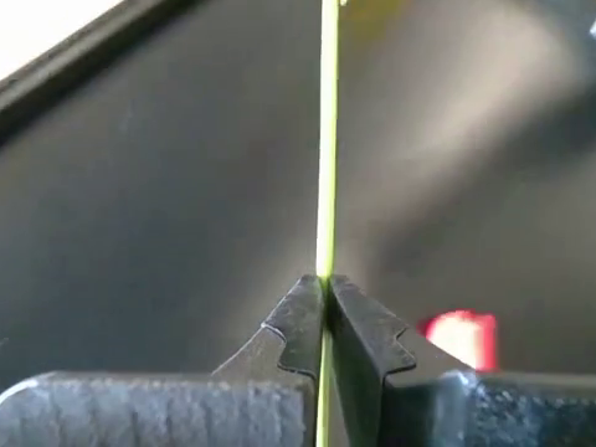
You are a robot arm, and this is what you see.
Distance of the spot at pixel (389, 306) relative to the spot at pixel (395, 58)? Answer in centimetres. Tell me briefly.
Roughly 20.7 centimeters in a straight line.

Distance of the spot at pixel (247, 171) relative to the spot at pixel (509, 353)? Answer in centimetres. Tell me briefly.
Roughly 22.7 centimeters in a straight line.

Distance of the spot at pixel (383, 342) relative to the spot at pixel (281, 207)? Answer in centimetres. Tell me briefly.
Roughly 21.8 centimeters in a straight line.

